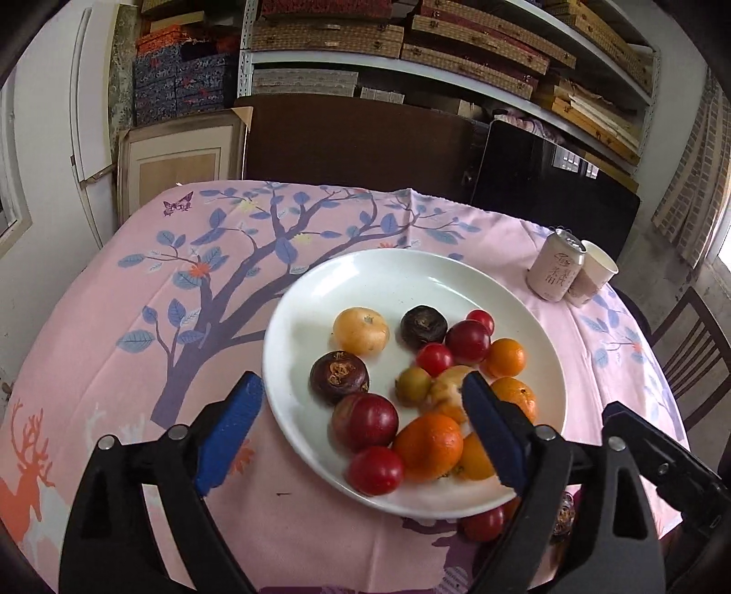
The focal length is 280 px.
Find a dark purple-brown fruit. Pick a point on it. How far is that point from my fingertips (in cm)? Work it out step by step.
Where the fingertips would meet: at (361, 374), depth ≈ 13.1 cm
Dark purple-brown fruit: at (338, 374), depth ≈ 18.6 cm
Forward = object depth - fingertip depth = 18.6 - 13.1 = 5.5 cm
Right of the fingertips ≈ -1.5 cm
Down from the fingertips ≈ 1.5 cm
Distance = √(forward² + right² + down²) = √(5.5² + (-1.5)² + 1.5²) = 5.9 cm
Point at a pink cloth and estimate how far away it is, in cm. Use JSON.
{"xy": [158, 328], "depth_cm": 21.3}
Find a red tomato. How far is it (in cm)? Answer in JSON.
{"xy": [374, 471], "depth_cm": 12.2}
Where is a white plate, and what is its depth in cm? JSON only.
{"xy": [387, 281], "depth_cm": 28.6}
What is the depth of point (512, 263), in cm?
38.3
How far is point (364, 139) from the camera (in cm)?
88.2
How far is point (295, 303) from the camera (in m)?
0.227
